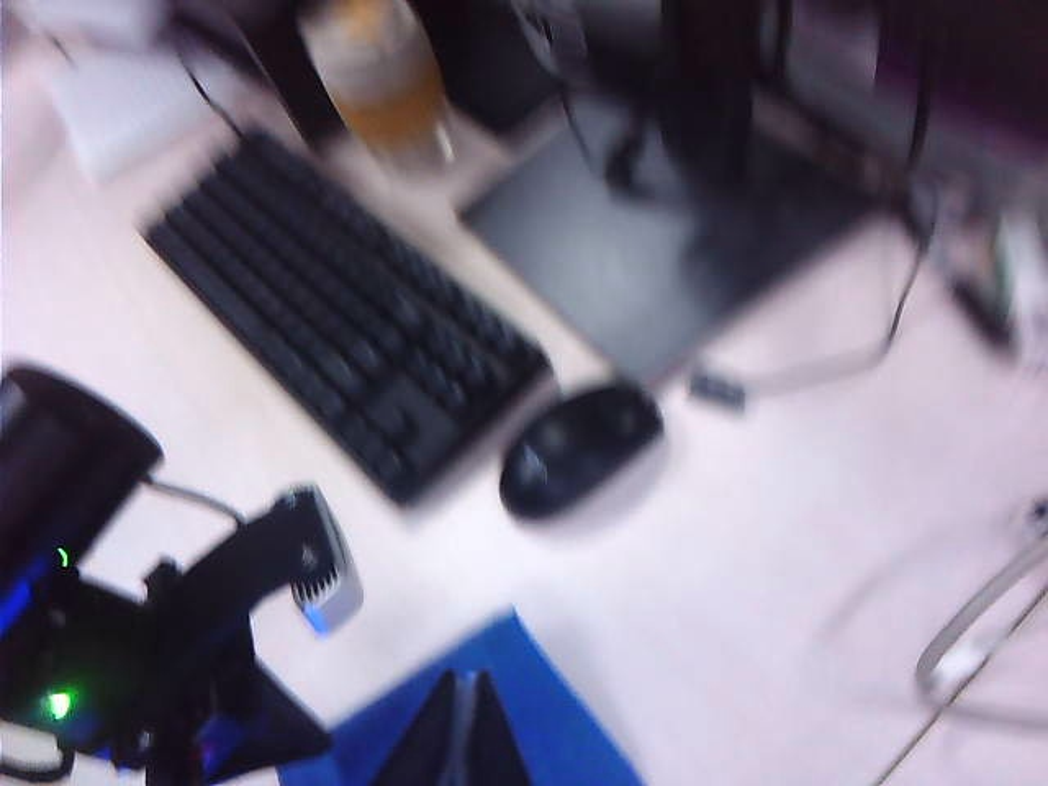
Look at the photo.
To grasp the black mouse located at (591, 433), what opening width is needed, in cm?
5.5
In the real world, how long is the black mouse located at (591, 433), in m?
0.109
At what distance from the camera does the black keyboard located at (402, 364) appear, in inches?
19.5
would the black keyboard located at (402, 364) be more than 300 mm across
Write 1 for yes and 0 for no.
0
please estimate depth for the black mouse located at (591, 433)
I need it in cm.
44.3
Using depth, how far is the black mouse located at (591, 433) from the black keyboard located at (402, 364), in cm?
14.0
